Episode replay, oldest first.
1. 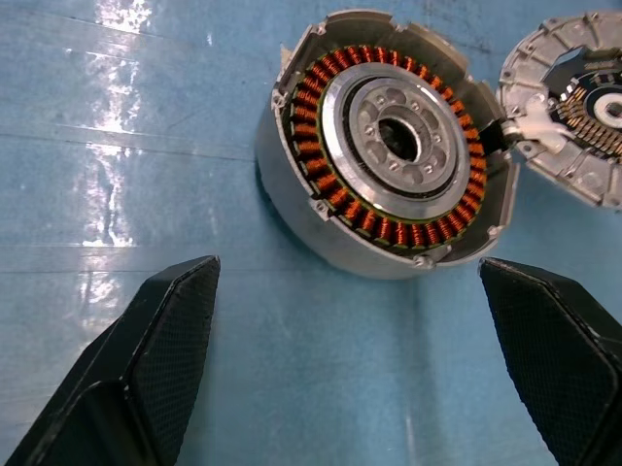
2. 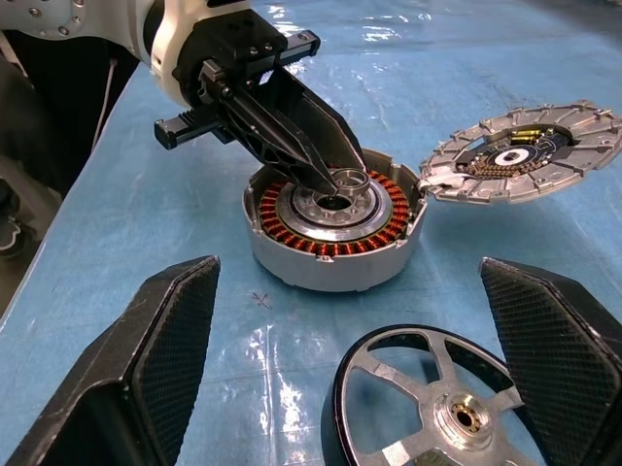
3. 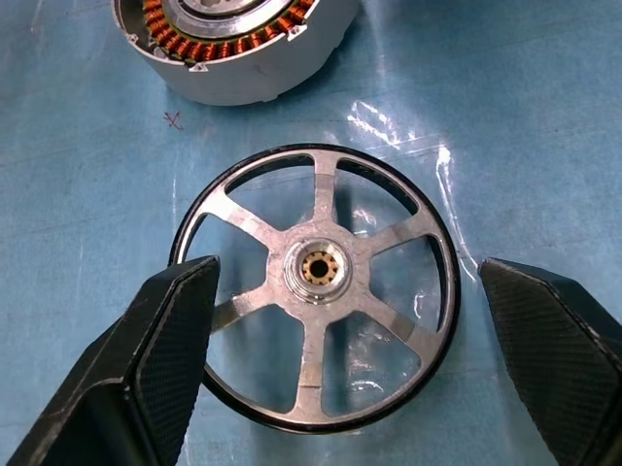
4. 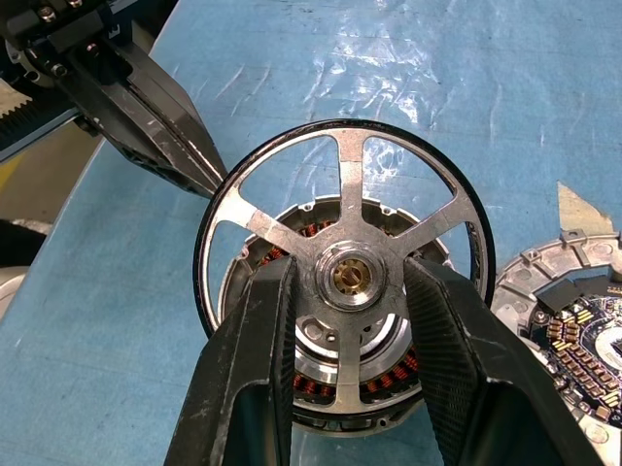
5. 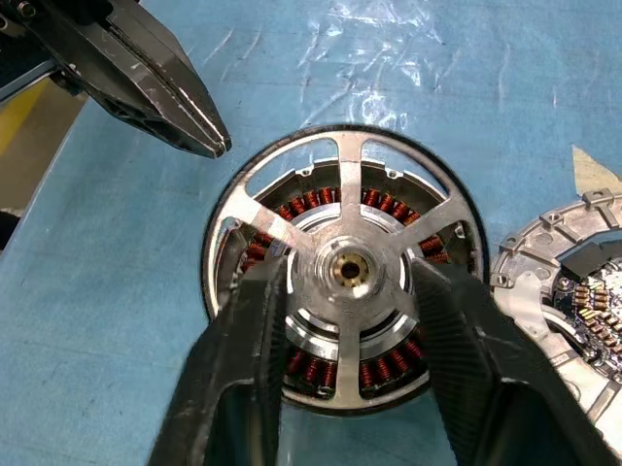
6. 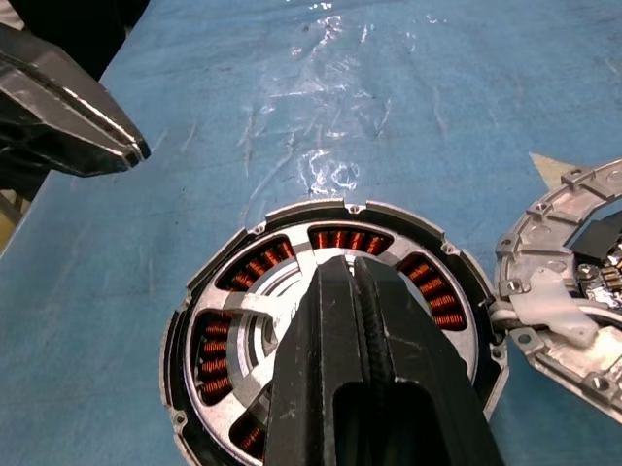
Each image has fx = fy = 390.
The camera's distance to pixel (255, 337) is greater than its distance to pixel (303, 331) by 1.7 inches.
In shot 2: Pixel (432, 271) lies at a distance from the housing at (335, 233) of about 2.4 inches.
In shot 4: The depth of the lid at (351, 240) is 3.7 inches.
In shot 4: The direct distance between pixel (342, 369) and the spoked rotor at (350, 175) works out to 2.1 inches.
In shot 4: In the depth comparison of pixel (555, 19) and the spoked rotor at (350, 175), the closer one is the spoked rotor at (350, 175).
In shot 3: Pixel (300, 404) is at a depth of 3.8 inches.
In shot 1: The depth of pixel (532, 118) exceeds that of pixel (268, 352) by 0.9 inches.
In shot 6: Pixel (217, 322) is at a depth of 4.6 inches.
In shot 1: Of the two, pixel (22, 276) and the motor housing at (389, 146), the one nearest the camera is pixel (22, 276).
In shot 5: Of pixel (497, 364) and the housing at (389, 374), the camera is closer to pixel (497, 364).
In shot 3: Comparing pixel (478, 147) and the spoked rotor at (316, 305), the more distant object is pixel (478, 147).
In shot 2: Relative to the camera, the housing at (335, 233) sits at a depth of 7.1 inches.
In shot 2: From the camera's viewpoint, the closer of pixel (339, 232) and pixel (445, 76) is pixel (339, 232).
